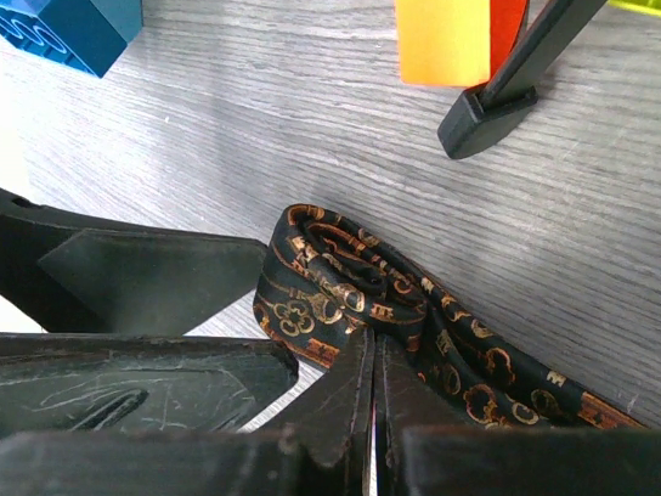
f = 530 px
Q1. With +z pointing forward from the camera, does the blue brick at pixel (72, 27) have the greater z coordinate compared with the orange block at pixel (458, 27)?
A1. yes

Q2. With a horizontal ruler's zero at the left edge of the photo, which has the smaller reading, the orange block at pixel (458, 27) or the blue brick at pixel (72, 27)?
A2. the blue brick

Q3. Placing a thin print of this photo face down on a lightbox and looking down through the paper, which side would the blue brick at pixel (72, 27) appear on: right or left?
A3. right

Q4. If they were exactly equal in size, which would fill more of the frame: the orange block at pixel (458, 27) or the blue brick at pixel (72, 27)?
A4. the orange block

